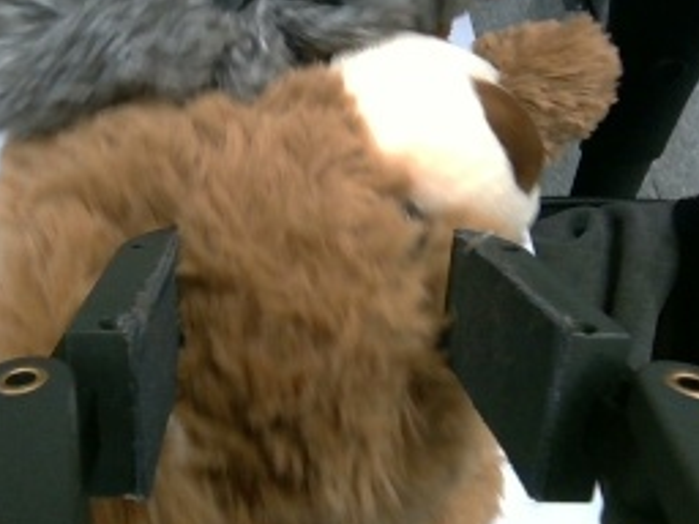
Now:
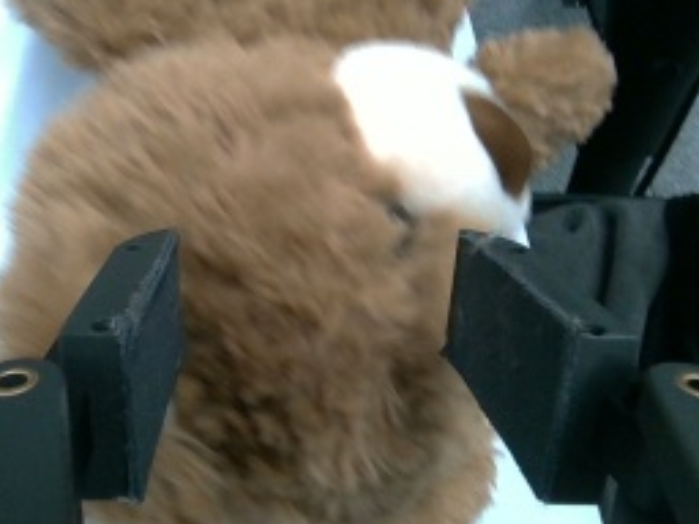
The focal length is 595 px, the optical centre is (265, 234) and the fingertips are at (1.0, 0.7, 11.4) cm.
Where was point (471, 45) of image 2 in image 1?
[469, 37]
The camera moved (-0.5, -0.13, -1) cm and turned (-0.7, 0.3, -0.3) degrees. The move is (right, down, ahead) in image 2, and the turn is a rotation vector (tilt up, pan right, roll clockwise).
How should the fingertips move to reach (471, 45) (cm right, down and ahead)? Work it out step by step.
Same point in image 1: (469, 37)
Lens distortion: small, but the parallax is too slight for a reliable depth
Estimated depth ≈ 28.1 cm
Right of the camera = (x − centre x) × depth / focal length = (471 − 265) × 28.1 / 595 = 9.7 cm
Down from the camera = (y − centre y) × depth / focal length = (45 − 234) × 28.1 / 595 = -8.9 cm
Offset = (right, down, depth) − fingertips = (9.7, -8.9, 28.1) − (1.0, 0.7, 11.4) = (8.7, -9.6, 16.7) cm
If I closed now, would that point be between the fingertips? no
